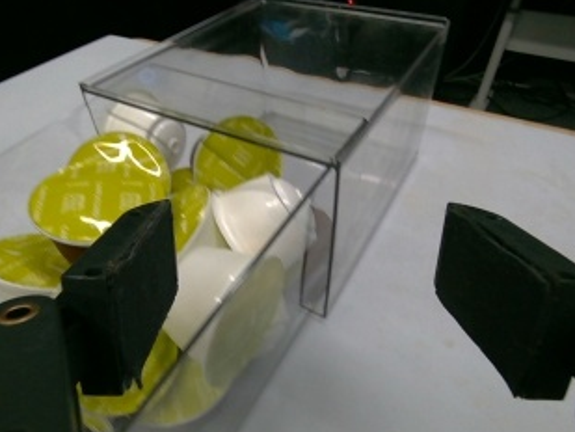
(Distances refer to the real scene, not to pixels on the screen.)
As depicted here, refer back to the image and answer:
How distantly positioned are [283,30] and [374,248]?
19.7 cm

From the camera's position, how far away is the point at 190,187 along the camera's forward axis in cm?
19.3

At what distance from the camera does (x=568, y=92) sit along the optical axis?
178.4 cm

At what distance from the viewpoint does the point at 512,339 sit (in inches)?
2.99

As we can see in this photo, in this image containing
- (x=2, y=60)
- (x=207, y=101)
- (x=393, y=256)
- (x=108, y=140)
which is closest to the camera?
(x=108, y=140)

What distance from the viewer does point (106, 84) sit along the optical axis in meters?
0.22

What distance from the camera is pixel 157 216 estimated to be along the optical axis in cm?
8.6

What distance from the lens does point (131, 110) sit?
0.23 meters

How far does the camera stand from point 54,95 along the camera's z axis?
444 mm

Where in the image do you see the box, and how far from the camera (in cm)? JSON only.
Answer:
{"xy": [363, 75], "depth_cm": 32.9}

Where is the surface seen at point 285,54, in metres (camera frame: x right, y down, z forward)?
(-0.002, -0.140, 0.351)

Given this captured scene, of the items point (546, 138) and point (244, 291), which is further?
point (546, 138)

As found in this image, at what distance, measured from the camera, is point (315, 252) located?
193 millimetres

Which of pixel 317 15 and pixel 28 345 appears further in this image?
pixel 317 15

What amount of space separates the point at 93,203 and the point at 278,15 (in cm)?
24.3

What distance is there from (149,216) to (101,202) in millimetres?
90

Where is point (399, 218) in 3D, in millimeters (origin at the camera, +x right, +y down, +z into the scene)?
(81, 2, 298)

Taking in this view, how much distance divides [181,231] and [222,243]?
1.8 cm
